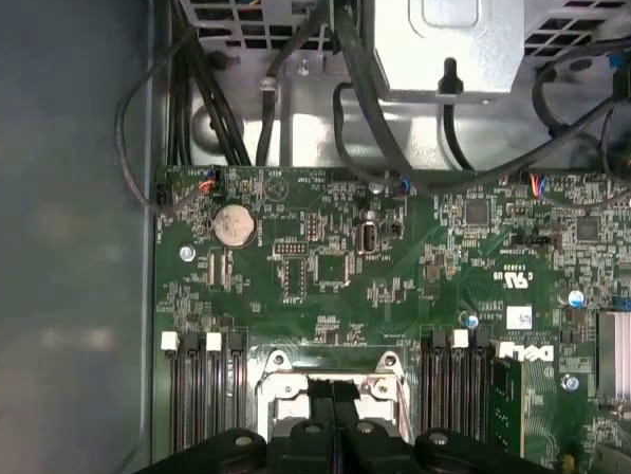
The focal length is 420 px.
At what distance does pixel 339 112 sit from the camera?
22.8cm

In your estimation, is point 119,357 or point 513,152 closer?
point 119,357

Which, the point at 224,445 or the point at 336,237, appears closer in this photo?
the point at 224,445

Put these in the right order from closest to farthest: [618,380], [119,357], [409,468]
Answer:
[409,468] → [119,357] → [618,380]

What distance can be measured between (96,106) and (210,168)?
6.7cm

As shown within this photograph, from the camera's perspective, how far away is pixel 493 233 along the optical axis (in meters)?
0.217

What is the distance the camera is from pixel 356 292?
0.214 meters

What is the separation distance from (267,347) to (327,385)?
6.2 cm

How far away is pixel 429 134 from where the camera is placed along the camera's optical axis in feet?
0.757

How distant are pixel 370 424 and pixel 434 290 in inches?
4.54

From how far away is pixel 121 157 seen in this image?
0.553 ft

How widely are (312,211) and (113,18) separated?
0.390 ft

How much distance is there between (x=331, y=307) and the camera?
213mm

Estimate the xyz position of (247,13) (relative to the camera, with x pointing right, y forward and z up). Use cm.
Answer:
(-3.0, 18.6, 10.0)

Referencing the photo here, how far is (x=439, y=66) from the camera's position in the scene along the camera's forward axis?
0.134m

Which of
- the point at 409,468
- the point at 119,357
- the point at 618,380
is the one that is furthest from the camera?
the point at 618,380

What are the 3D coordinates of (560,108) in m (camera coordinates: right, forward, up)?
(0.137, 0.236, 0.072)

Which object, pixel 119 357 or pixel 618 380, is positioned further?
pixel 618 380

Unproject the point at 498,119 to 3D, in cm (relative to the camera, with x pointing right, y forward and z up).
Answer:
(10.1, 23.3, 6.5)

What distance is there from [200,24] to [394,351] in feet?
0.609

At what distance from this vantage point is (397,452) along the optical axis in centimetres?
9.7

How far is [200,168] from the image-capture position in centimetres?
21.2

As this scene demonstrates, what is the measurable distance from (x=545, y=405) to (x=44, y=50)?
263mm
